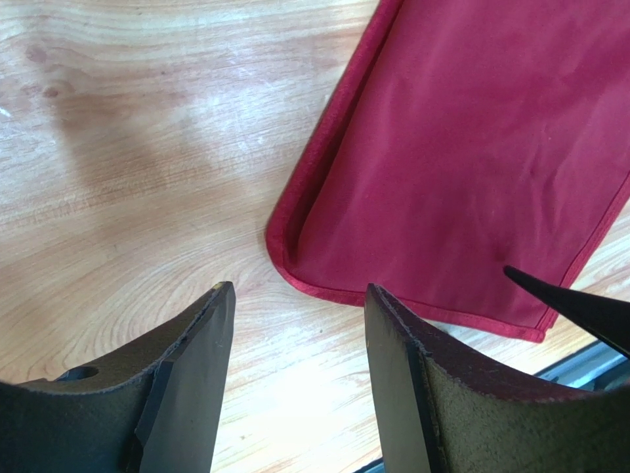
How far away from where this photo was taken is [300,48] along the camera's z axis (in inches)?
6.41

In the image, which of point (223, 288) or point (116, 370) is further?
point (223, 288)

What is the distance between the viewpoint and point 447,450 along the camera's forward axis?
0.219ft

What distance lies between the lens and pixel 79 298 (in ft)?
0.532

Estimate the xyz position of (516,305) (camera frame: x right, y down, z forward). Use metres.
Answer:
(0.135, 0.047, 0.289)

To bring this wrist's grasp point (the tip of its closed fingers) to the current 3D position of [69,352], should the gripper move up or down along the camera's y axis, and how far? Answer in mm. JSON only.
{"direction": "down", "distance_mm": 27}

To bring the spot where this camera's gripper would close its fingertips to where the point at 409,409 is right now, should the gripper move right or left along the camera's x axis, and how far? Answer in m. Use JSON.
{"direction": "right", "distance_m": 0.025}

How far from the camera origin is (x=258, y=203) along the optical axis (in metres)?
0.180

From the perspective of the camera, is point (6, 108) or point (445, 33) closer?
point (6, 108)

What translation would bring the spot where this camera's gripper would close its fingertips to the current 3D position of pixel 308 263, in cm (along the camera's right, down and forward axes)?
(0.2, -0.8, 5.2)

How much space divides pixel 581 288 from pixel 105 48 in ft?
1.134

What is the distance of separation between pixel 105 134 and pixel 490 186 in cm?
19.4

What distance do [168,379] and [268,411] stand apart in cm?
17.3

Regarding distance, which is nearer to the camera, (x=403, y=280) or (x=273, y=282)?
(x=273, y=282)

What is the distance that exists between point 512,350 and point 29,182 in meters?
0.319

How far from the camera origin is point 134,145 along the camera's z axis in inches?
5.90

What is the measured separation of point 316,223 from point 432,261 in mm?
83

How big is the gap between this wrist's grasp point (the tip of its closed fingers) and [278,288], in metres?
0.055

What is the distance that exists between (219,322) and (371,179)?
0.110 metres

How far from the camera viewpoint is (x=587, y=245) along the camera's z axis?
11.87 inches

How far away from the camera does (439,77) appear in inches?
7.71

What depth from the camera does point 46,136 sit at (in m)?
0.137

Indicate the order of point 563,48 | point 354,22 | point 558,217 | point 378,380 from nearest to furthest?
1. point 378,380
2. point 354,22
3. point 563,48
4. point 558,217

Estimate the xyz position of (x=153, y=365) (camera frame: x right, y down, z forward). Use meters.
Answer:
(-0.030, 0.024, 0.077)

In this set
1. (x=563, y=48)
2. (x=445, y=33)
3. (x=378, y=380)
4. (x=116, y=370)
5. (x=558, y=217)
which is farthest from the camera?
(x=558, y=217)

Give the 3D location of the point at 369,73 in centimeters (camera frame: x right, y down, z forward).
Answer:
(2.3, -6.8, 18.0)

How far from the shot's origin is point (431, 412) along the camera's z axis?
7.5cm
